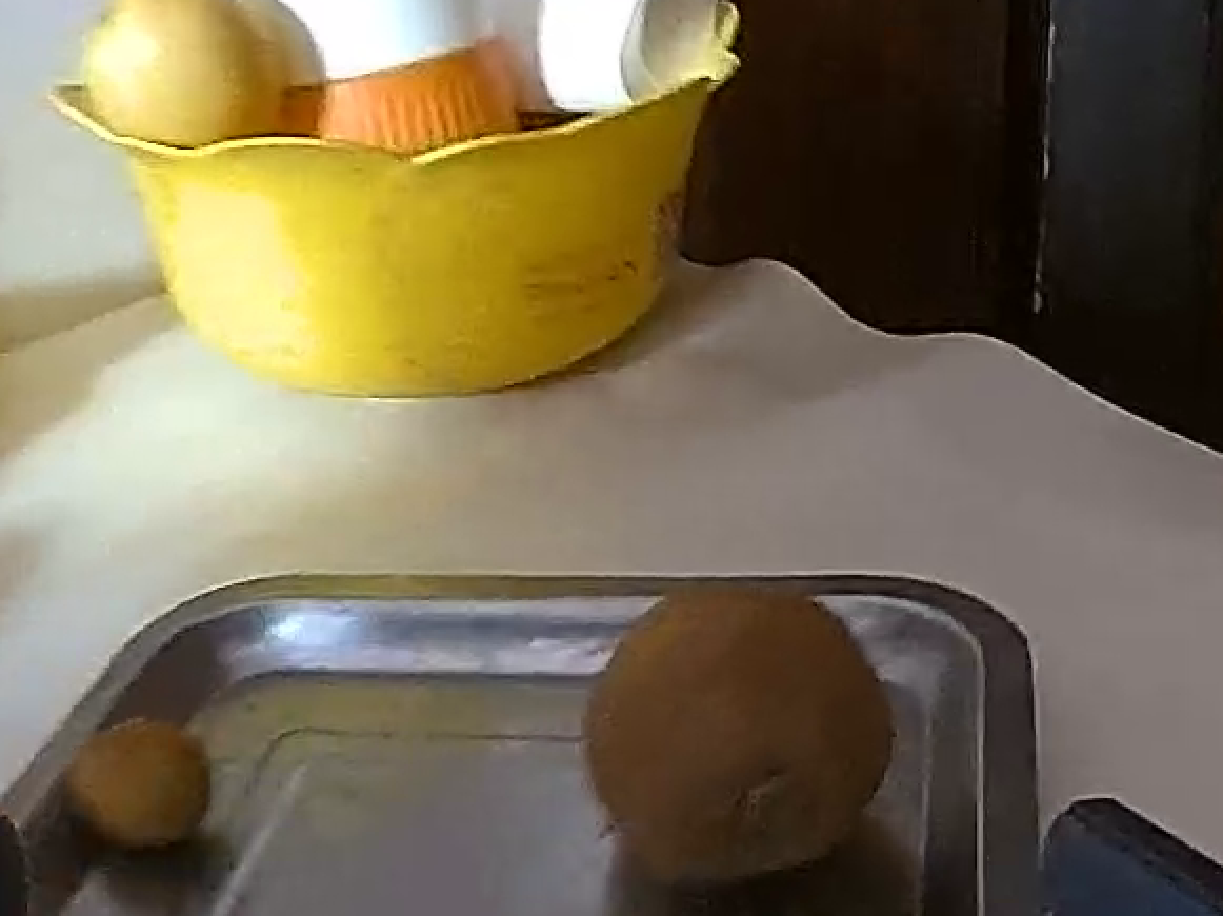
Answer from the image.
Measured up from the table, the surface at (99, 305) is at 0.0 centimetres.
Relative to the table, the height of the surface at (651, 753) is 4.0 centimetres.
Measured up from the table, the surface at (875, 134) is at 2.5 centimetres.
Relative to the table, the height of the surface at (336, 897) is 0.0 centimetres.
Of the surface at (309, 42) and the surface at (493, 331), the surface at (309, 42) is higher.
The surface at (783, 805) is 3.8 centimetres above the table.
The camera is 21.3 centimetres above the table.
